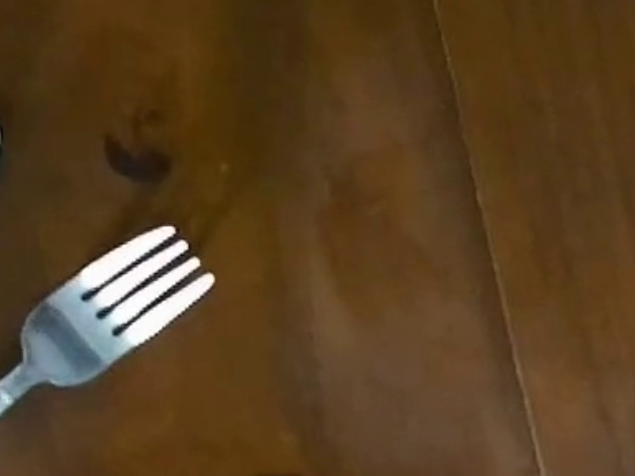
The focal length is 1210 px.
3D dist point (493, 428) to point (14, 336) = 15.5 cm
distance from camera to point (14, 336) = 37.8 cm
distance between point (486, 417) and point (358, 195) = 8.5 cm
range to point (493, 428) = 39.6 cm
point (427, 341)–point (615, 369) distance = 6.5 cm
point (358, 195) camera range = 38.1 cm
